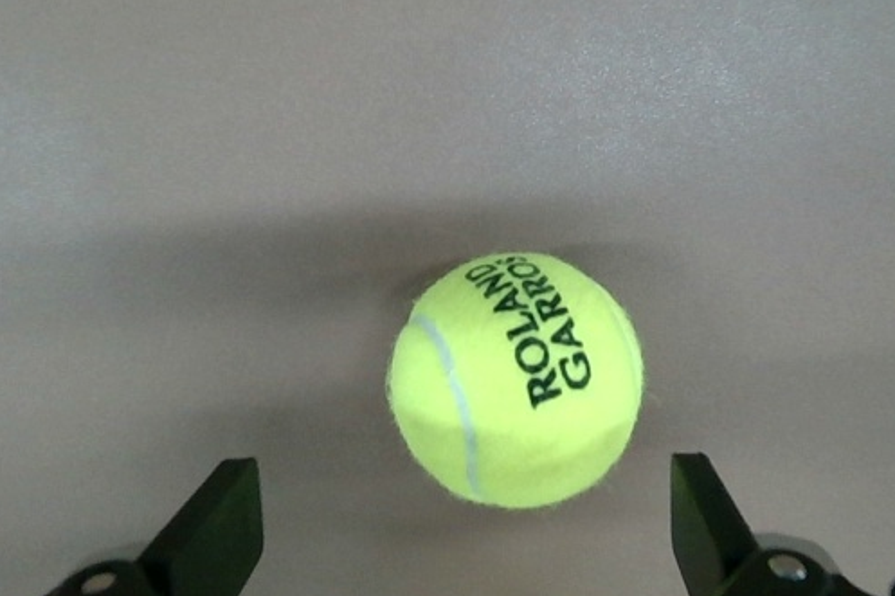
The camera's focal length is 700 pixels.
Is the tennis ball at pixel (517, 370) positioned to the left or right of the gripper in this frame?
Right.
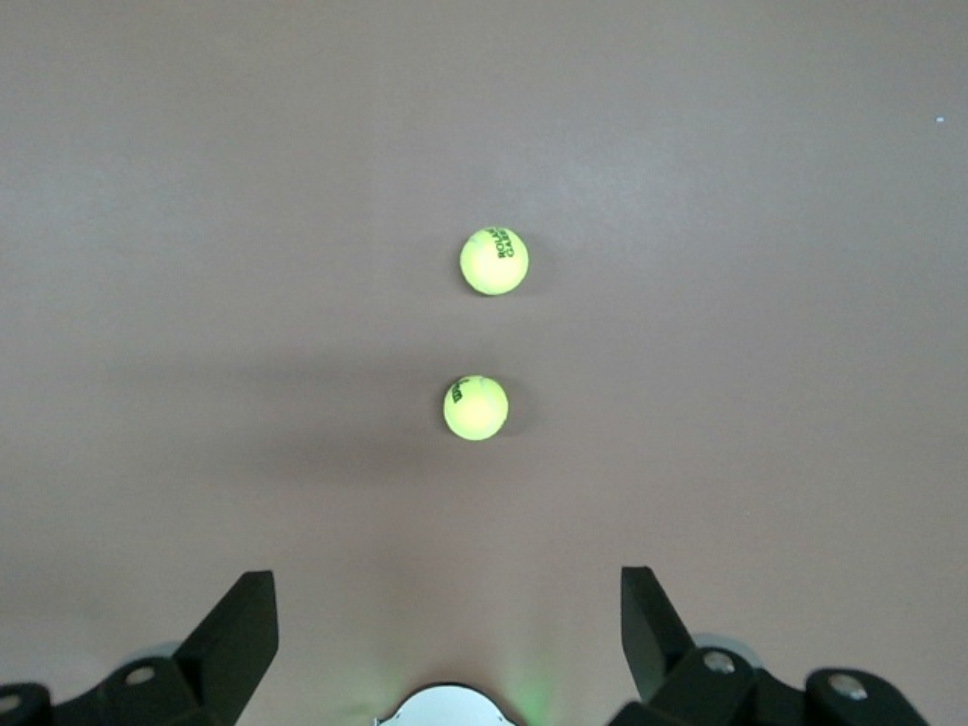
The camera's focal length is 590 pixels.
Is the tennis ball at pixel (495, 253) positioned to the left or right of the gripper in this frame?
Right.
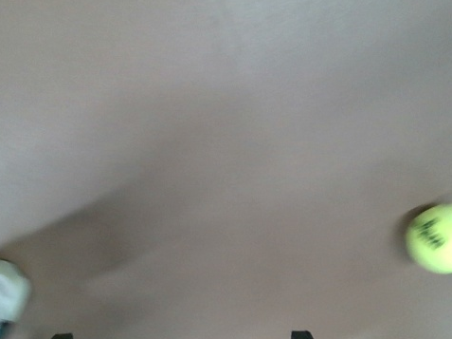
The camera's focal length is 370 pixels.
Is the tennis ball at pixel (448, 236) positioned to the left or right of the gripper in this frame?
Right.
